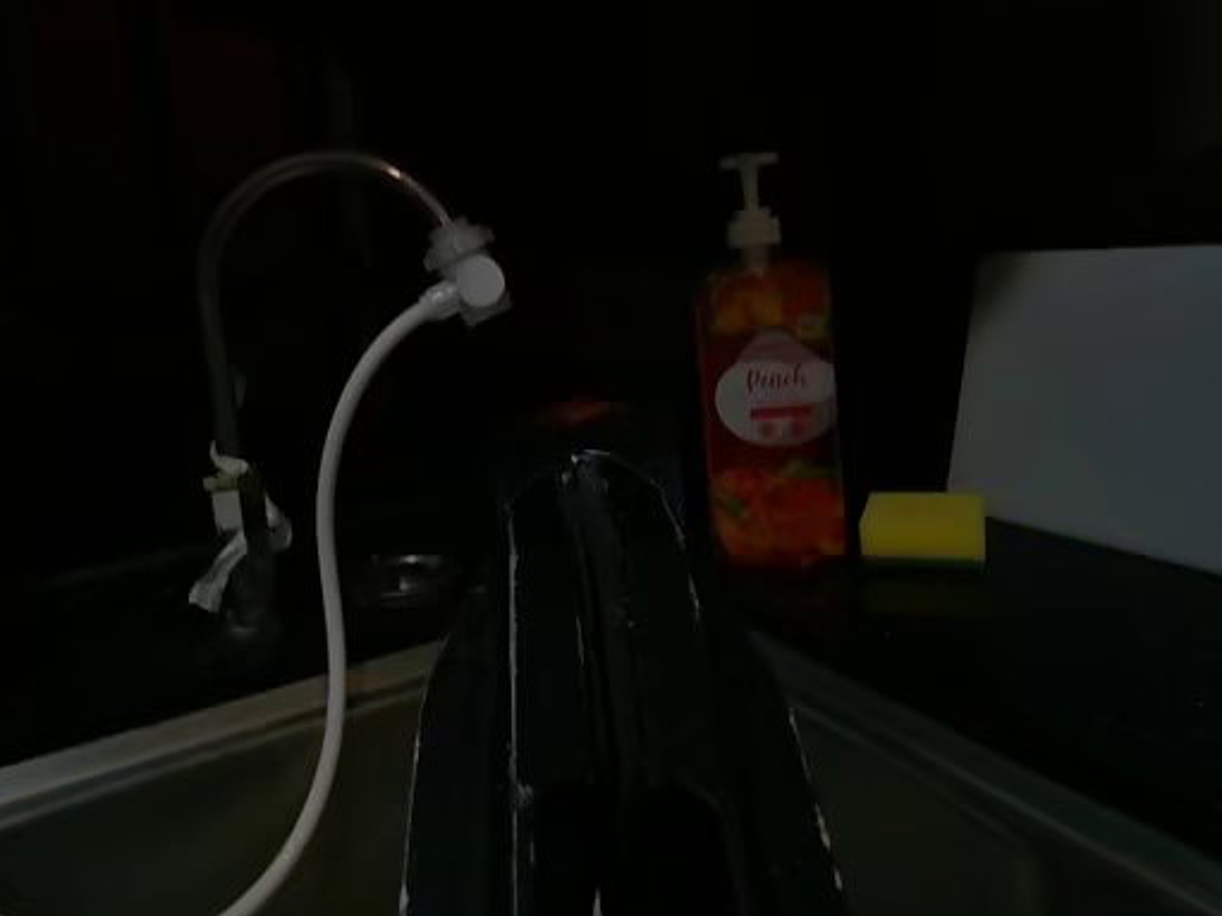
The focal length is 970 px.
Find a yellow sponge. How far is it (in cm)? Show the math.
Location: (924, 529)
Edge pixels: (921, 565), (923, 493)
Size in pixels = sqrt((923 - 921)**2 + (565 - 493)**2) = 72 px
Real size ~ 5.0 cm
Distance = focal length * real size / size in pixels = 970 * 5.0 / 72 = 67.4 cm
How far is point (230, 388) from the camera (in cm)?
59.9
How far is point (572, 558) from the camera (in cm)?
8.2
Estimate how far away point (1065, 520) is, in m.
0.648
